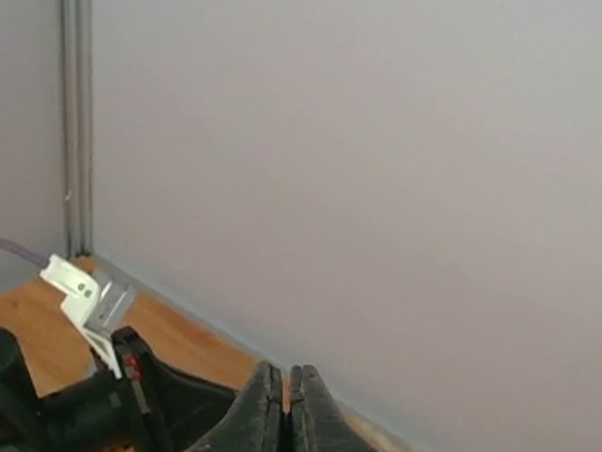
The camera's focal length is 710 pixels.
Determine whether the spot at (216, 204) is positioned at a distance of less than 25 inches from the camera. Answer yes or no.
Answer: no
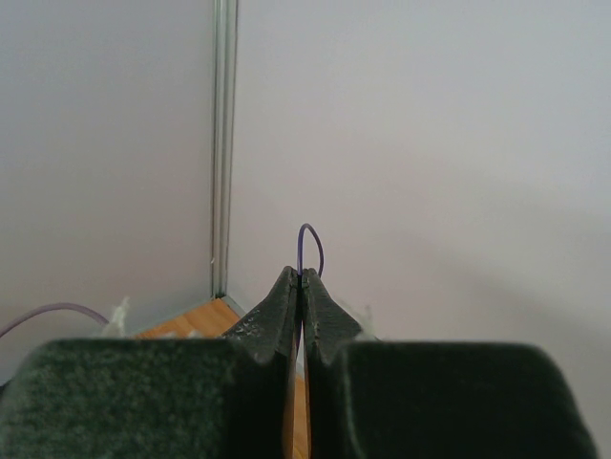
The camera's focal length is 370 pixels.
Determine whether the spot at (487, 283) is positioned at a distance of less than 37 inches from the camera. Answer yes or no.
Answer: yes
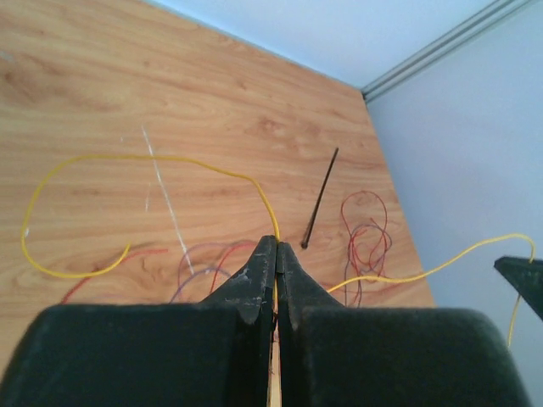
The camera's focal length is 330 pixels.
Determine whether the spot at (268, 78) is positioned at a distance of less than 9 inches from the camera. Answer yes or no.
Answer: no
